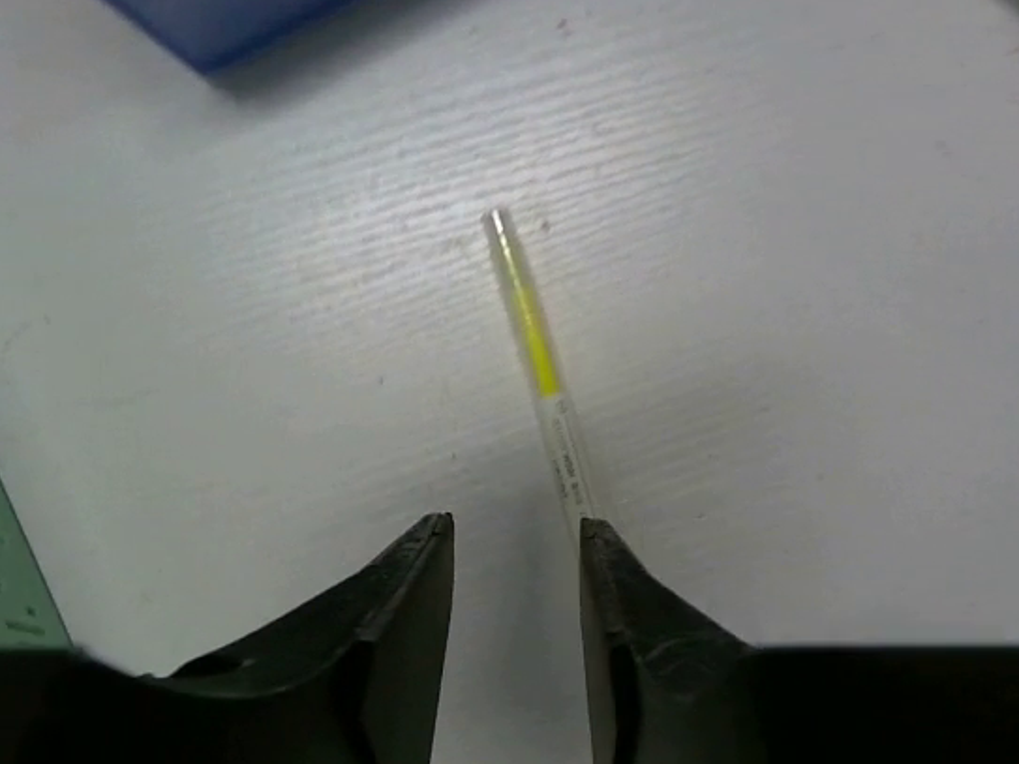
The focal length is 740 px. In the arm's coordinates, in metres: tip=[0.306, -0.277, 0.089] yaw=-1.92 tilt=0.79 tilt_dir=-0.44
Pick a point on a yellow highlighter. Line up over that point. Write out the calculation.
Yellow highlighter: pixel (552, 406)
Going straight down, the gripper lands at: (503, 484)
Offset right in the image ≈ 0.015 m
Offset up in the image ≈ 0.024 m
Image right, in the arm's axes = (cos(yaw), sin(yaw)) = (cos(-1.92), sin(-1.92)) = (-0.342, -0.940)
Image up, in the arm's axes = (-sin(yaw), cos(yaw)) = (0.940, -0.342)
Move = offset right * image right + offset up * image up = 0.015 * (-0.342, -0.940) + 0.024 * (0.940, -0.342) = (0.017, -0.022) m
Goal = tip + move = (0.306, -0.277) + (0.017, -0.022) = (0.323, -0.299) m
Distance to move = sqrt(0.017^2 + (-0.022)^2) = 0.028 m
Lined up before moving (within 0.02 m)? 0.028 >= 0.02, so no
